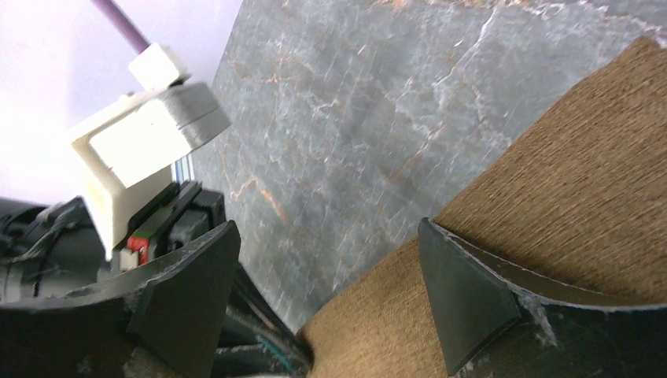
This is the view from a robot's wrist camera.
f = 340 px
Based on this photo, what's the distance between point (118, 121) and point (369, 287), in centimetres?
About 13.0 cm.
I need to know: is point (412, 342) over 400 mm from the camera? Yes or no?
no
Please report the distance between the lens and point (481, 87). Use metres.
About 0.142 m.
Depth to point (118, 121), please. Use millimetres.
Close to 124 mm.
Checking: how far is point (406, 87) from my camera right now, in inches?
The depth is 7.0 in.
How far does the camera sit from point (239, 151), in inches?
Estimated at 13.9 in.
